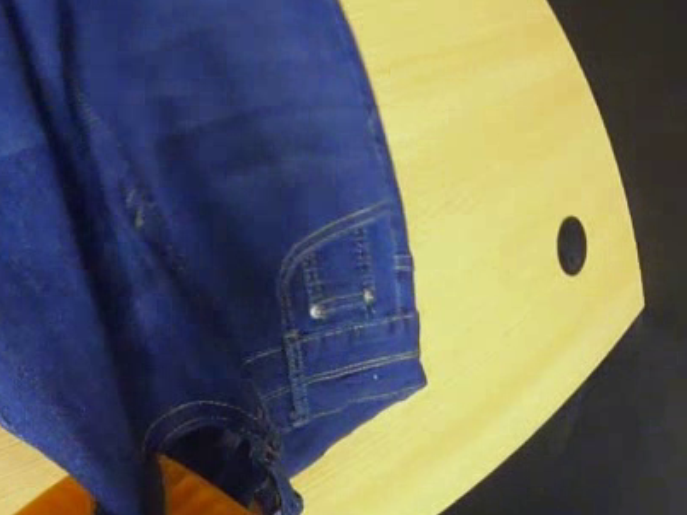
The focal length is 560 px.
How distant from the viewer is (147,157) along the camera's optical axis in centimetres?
22.9

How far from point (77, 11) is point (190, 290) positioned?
0.530 ft

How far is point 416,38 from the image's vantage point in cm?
34.5

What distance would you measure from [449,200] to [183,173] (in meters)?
0.184

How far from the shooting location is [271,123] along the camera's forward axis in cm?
27.4

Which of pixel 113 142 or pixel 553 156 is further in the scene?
pixel 553 156

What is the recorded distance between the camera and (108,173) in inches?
8.45

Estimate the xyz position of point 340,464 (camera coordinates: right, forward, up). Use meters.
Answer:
(0.007, 0.309, -0.138)

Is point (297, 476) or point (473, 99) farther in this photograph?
point (473, 99)

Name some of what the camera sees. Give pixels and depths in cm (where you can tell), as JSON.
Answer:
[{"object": "blue denim jeans", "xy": [50, 108]}, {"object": "round wooden table", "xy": [476, 40], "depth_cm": 38.6}]

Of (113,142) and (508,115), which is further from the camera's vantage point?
(508,115)

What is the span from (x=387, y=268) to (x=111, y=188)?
162 millimetres

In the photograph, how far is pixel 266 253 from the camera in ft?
0.876

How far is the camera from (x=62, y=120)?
20.1 cm

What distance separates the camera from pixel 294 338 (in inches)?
10.80

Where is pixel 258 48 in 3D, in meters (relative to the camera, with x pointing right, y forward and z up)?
(-0.038, 0.271, 0.126)

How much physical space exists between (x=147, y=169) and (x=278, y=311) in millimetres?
102

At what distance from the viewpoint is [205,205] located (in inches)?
9.75
